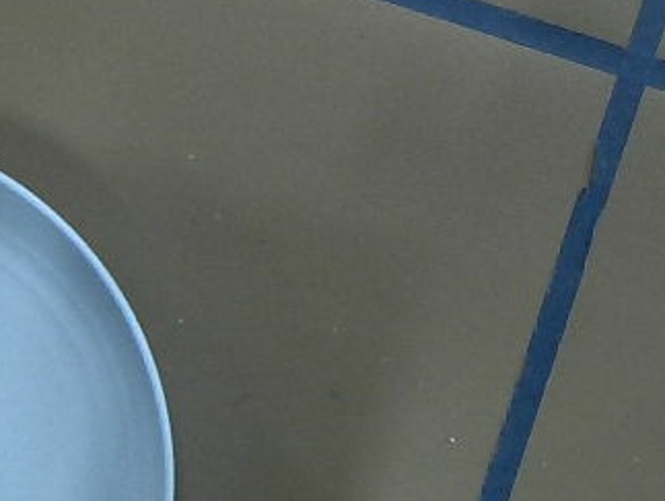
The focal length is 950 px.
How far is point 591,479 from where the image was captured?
1.040ft

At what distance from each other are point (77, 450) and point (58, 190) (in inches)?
3.47

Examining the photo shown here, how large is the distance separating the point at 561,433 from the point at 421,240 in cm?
8.1

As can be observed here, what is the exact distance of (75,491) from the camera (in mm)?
334

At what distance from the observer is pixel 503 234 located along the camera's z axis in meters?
0.320

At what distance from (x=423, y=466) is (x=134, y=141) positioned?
14.8cm

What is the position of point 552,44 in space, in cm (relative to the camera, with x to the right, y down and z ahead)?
(7.5, -7.0, 31.6)

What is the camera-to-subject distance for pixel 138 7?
0.335 meters

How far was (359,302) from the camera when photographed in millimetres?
327

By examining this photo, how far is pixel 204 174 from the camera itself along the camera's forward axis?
0.333 metres

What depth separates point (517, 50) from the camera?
0.318m

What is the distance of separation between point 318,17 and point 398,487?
163mm

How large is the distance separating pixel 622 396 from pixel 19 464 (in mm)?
205

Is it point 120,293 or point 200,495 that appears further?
point 200,495

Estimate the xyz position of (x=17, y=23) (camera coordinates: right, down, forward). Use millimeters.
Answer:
(-107, -78, 341)

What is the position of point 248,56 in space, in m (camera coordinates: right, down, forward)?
(-0.028, -0.066, 0.330)

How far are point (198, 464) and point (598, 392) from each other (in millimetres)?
139

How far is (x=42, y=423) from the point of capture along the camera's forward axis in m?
0.336

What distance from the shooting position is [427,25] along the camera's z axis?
0.322 m
